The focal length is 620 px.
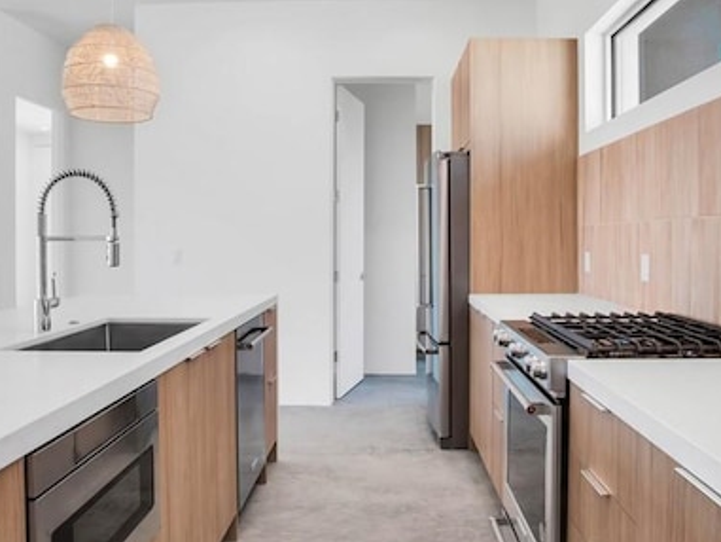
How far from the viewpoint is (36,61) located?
17.5 ft

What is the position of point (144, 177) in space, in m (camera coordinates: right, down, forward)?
(-1.62, -0.71, 4.63)

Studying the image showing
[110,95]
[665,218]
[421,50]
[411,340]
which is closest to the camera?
[665,218]

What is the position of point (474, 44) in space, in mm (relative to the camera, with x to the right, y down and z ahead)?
(620, -1237, 3320)

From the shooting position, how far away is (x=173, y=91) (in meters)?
4.56

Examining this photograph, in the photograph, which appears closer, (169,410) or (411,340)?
(169,410)

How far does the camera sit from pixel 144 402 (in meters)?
1.45

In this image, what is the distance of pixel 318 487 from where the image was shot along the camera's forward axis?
295cm

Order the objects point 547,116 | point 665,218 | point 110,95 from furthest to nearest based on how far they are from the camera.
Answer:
point 547,116 → point 110,95 → point 665,218

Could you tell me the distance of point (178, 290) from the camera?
4.71 metres

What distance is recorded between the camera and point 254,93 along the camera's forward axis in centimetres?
454

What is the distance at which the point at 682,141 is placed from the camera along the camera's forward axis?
7.09ft

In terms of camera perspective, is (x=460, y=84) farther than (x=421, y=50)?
No

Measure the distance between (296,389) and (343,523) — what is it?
6.80 feet

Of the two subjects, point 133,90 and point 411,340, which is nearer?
point 133,90

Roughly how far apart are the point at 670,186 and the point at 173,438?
1894 millimetres

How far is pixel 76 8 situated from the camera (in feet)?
15.6

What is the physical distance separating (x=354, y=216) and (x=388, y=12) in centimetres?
154

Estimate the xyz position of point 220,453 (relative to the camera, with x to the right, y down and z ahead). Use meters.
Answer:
(-0.49, 0.63, 2.16)

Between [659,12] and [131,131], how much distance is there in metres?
5.04

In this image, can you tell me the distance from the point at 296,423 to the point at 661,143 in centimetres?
276

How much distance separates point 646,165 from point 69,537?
7.63 feet

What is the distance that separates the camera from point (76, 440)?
1135mm
